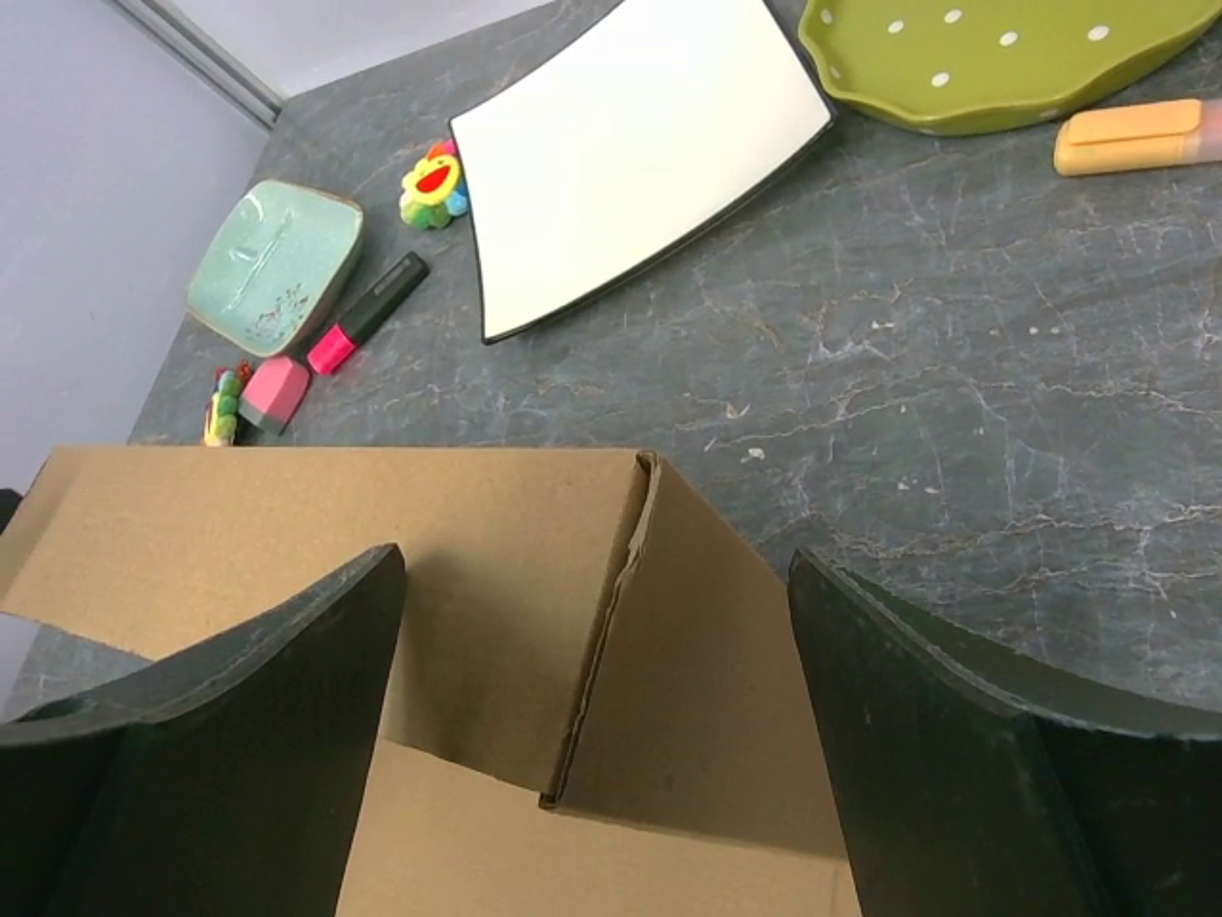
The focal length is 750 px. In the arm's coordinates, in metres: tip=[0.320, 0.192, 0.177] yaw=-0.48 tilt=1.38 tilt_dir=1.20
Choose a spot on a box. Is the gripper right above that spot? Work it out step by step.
Box: pixel (596, 658)
Going straight down, the gripper lands at: (597, 564)
Error right in the image: about 0.010 m
Error up in the image: about -0.023 m
Image right, in the arm's axes = (cos(yaw), sin(yaw)) = (cos(-0.48), sin(-0.48)) = (0.887, -0.462)
Image up, in the arm's axes = (-sin(yaw), cos(yaw)) = (0.462, 0.887)
Move = error right * image right + error up * image up = 0.010 * (0.887, -0.462) + (-0.023) * (0.462, 0.887) = (-0.002, -0.025) m
New position = tip + move = (0.320, 0.192) + (-0.002, -0.025) = (0.318, 0.167) m
Length of the move = sqrt((-0.002)^2 + (-0.025)^2) = 0.025 m
Lined up (within 0.02 m)? 0.025 >= 0.02, so no
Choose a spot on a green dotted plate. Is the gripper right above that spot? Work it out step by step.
Green dotted plate: pixel (927, 65)
Going straight down, the gripper lands at: (597, 564)
Error right in the image: about 0.091 m
Error up in the image: about 0.269 m
Image right, in the arm's axes = (cos(yaw), sin(yaw)) = (cos(-0.48), sin(-0.48)) = (0.887, -0.462)
Image up, in the arm's axes = (-sin(yaw), cos(yaw)) = (0.462, 0.887)
Move = error right * image right + error up * image up = 0.091 * (0.887, -0.462) + 0.269 * (0.462, 0.887) = (0.205, 0.197) m
New position = tip + move = (0.320, 0.192) + (0.205, 0.197) = (0.525, 0.389) m
Length of the move = sqrt(0.205^2 + 0.197^2) = 0.284 m
Lined up (within 0.02 m)? 0.284 >= 0.02, so no
